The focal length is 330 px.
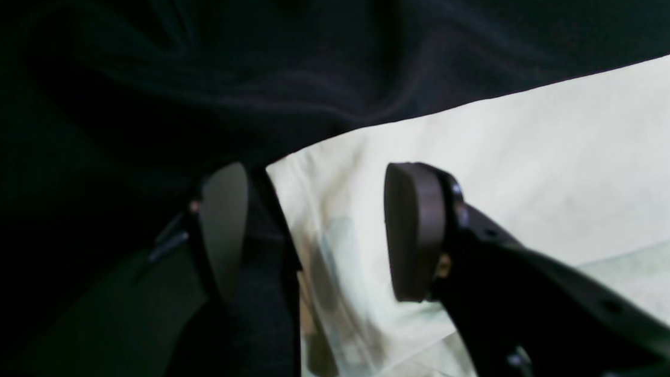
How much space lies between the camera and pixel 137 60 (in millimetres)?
206

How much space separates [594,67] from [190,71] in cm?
24.7

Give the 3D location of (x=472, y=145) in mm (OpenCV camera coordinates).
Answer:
(82, -25, 199)

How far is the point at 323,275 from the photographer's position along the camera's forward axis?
18.8cm

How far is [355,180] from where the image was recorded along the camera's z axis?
19.3 centimetres

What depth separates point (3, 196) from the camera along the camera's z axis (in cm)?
19.5

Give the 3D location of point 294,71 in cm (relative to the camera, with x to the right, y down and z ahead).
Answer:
(-2.6, -7.5, 21.2)

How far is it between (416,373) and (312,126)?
0.516 feet

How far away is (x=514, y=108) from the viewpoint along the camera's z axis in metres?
0.201

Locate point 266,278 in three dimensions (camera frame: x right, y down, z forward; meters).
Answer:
(-0.042, 0.055, 0.197)

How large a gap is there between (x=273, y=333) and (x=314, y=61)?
0.567 ft

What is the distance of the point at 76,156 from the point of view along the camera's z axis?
0.655ft

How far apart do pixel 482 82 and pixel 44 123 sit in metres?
0.275

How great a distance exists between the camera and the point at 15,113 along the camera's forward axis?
0.650ft

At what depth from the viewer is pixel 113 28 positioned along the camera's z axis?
20.5cm

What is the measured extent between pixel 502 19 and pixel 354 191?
14.3 cm

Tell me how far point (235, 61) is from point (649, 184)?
25.4 cm

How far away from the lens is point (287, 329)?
195 mm
